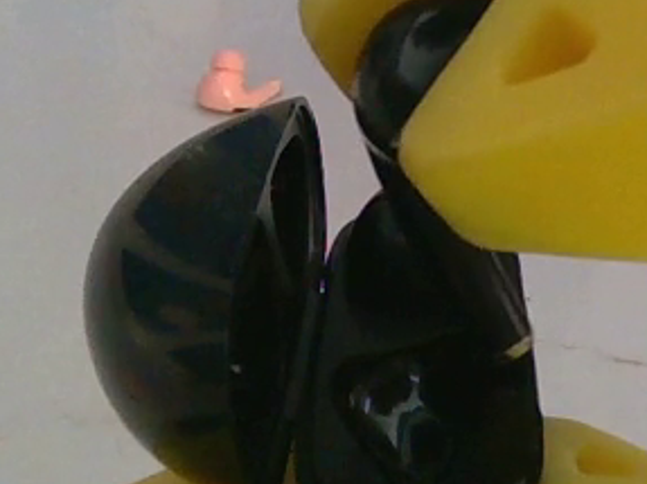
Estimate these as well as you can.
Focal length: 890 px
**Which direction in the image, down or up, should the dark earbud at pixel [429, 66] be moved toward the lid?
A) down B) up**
A) down

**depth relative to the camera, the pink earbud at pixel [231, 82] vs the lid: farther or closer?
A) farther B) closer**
A) farther

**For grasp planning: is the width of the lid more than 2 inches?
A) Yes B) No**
B) No

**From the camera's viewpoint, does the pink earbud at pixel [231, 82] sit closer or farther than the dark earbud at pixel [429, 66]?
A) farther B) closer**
A) farther

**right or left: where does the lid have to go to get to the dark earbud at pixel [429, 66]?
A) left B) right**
B) right

